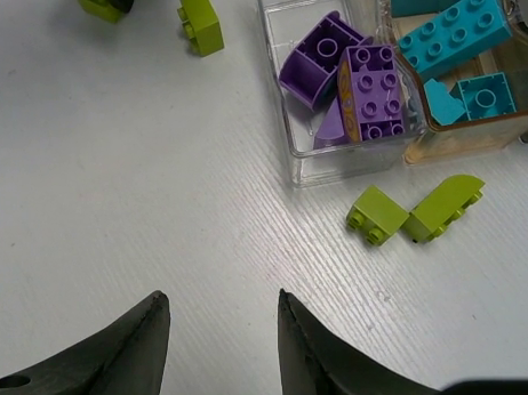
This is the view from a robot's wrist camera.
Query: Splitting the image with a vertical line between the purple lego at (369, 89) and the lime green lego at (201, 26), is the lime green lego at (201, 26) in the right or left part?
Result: Left.
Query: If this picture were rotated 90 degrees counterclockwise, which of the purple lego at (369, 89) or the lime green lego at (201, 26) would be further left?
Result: The lime green lego.
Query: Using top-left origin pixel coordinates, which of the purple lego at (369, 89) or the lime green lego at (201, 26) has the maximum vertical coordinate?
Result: The purple lego.
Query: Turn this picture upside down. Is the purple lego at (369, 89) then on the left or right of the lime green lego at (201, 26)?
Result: Left.
